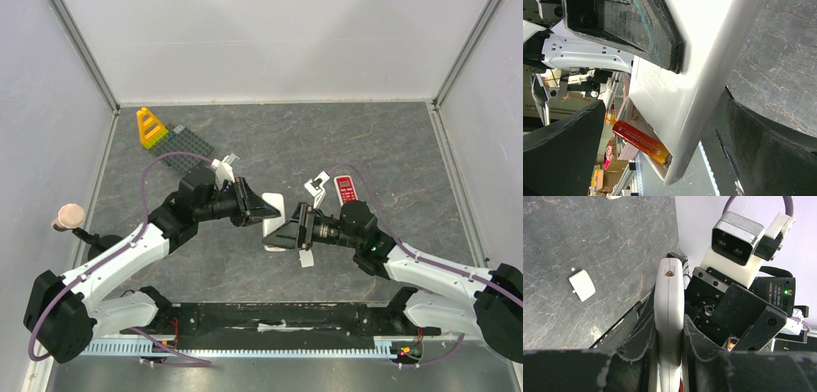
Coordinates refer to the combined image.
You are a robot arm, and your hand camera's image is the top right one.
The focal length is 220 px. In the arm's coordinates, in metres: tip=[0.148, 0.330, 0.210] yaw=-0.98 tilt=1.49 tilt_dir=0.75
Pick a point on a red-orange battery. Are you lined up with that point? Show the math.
Red-orange battery: at (643, 142)
Where the gripper would land if lowered vertically: (664, 103)
Offset right in the picture ≈ -0.002 m
Offset up in the picture ≈ -0.028 m
Picture right, in the arm's axes = (cos(yaw), sin(yaw)) = (cos(-0.98), sin(-0.98)) = (0.557, -0.830)
Picture up, in the arm's axes = (-sin(yaw), cos(yaw)) = (0.830, 0.557)
Move = offset right * picture right + offset up * picture up = -0.002 * (0.557, -0.830) + (-0.028) * (0.830, 0.557) = (-0.024, -0.014) m
New position = tip + move = (0.148, 0.330) + (-0.024, -0.014) = (0.124, 0.316) m
Length of the move = sqrt((-0.024)^2 + (-0.014)^2) = 0.028 m
Lined up (within 0.02 m)? 0.028 >= 0.02, so no
